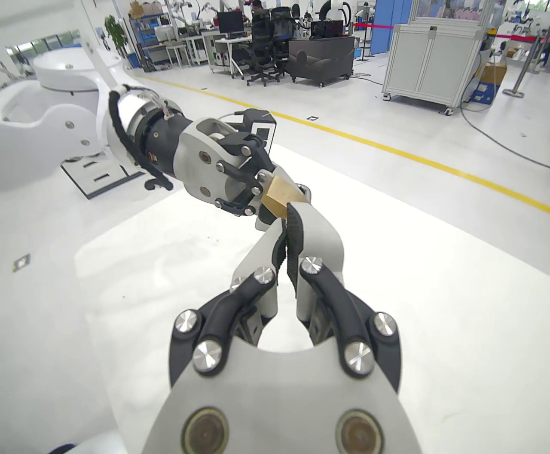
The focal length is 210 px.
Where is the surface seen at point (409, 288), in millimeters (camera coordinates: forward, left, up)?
(315, -203, -110)

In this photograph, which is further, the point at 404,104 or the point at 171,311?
the point at 404,104

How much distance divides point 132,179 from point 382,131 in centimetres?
262.4

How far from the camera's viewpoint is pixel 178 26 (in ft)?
15.54

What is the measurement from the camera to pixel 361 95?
3.01m

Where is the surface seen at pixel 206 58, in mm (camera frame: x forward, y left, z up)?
(5472, 2089, 4521)

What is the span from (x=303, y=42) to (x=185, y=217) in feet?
14.13

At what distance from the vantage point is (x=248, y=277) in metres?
0.09

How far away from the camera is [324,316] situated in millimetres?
79

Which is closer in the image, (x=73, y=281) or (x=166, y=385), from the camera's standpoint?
(x=166, y=385)

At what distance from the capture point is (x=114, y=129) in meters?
0.17

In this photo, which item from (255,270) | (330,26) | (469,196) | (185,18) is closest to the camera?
(255,270)

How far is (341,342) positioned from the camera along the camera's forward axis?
64mm

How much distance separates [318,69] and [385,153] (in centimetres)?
257.4

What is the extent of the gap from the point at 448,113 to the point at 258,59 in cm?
371.4

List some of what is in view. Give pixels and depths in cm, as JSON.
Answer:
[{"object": "lock", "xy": [280, 198], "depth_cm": 16.9}]

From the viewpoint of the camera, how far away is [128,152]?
18.1cm

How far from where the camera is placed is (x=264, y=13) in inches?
144.41
